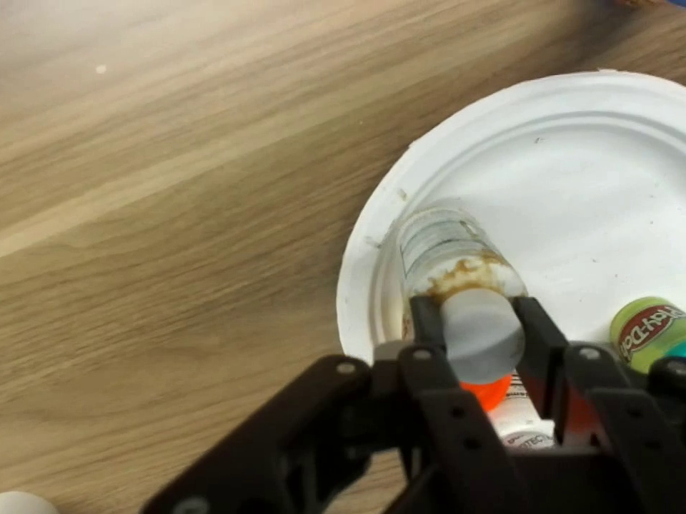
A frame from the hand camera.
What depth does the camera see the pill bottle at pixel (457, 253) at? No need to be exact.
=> 176 mm.
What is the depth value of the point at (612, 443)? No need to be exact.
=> 86 mm.
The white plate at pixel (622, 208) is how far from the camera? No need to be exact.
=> 246 mm.
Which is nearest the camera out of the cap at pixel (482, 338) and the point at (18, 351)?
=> The cap at pixel (482, 338).
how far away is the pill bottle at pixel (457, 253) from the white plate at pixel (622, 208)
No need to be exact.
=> 121 mm.
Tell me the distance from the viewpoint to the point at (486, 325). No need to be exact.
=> 150 mm.
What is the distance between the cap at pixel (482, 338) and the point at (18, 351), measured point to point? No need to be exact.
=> 257 mm.
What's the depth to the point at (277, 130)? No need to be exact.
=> 237 mm.
